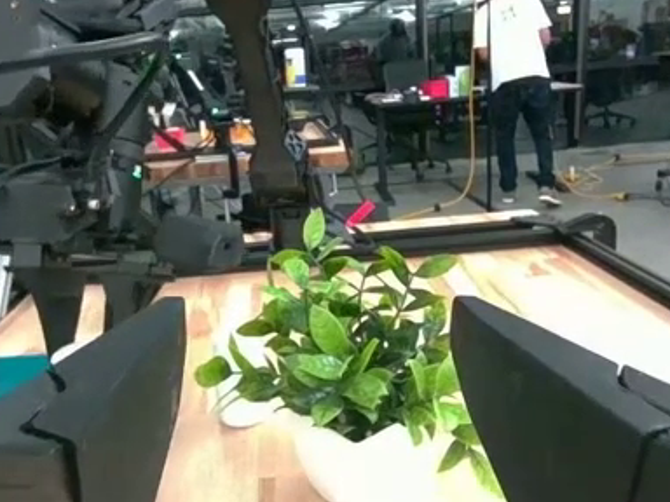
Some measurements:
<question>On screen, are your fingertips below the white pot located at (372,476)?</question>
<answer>no</answer>
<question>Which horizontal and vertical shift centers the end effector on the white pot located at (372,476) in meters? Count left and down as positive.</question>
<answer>[-0.044, 0.189]</answer>
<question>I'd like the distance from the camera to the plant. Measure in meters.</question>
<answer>0.301</answer>
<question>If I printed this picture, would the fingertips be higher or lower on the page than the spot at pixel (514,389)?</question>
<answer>higher</answer>
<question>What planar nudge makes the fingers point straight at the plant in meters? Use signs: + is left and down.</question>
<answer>[-0.031, 0.118]</answer>
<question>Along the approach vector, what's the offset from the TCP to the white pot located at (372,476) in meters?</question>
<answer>0.160</answer>
